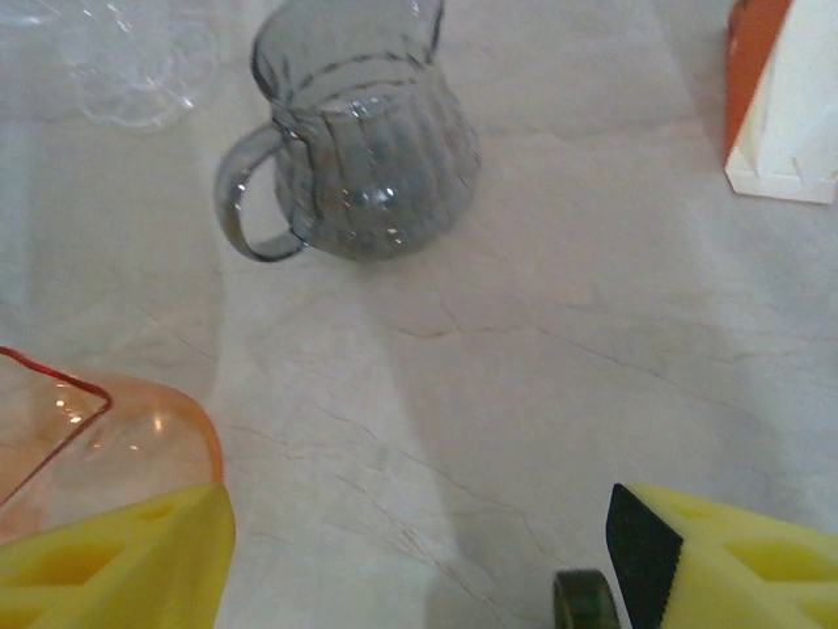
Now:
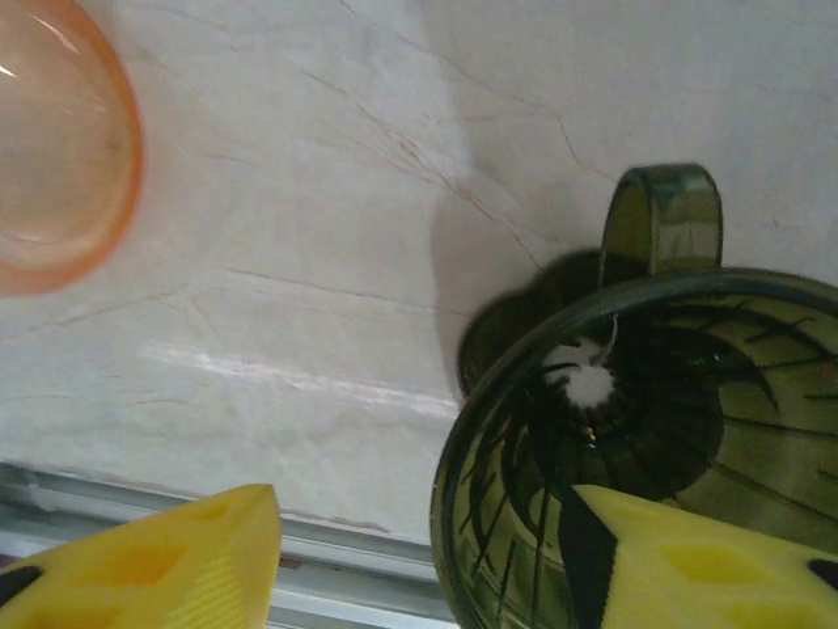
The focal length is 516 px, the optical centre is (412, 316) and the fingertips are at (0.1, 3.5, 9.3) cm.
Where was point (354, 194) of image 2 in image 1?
[363, 572]
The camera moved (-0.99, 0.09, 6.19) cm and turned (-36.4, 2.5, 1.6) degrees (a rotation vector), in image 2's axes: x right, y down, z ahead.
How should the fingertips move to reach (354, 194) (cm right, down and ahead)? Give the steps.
Match in image 1: (363, 572)
Lens distortion: small, but the parallax is too slight for a reliable depth
Estimated depth ≈ 17.3 cm
Right of the camera = (x - centre x) · depth / focal length = (354 - 412) · 17.3 / 516 = -1.9 cm
Down from the camera = (y - centre y) · depth / focal length = (194 - 316) · 17.3 / 516 = -4.1 cm
Offset = (right, down, depth) - fingertips = (-1.9, -4.1, 17.3) - (0.1, 3.5, 9.3) = (-2.0, -7.6, 8.0) cm
Between the fingers? no
